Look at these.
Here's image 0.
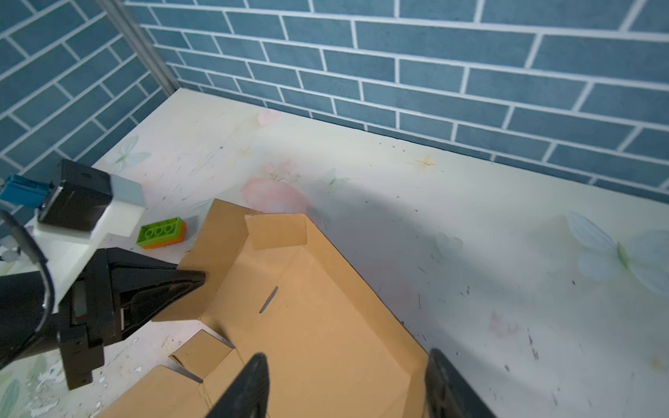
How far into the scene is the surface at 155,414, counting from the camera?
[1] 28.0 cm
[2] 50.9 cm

[1]

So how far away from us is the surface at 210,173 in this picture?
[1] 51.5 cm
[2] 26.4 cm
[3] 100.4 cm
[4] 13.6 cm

[1]

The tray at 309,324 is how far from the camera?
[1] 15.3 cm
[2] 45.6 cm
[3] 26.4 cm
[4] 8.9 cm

[3]

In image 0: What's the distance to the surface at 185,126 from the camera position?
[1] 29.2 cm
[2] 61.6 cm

[2]

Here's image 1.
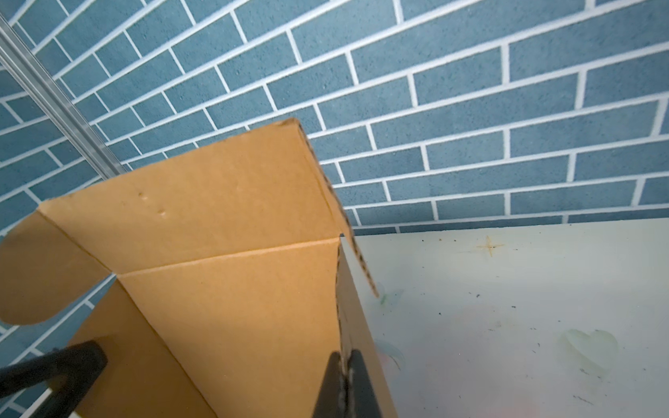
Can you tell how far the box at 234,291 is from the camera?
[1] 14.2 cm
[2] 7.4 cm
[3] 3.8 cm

[1]

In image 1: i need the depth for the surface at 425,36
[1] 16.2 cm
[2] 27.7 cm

[2]

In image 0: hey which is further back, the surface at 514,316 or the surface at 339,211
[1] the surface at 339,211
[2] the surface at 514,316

[1]

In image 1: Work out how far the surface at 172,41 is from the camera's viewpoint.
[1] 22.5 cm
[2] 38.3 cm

[2]

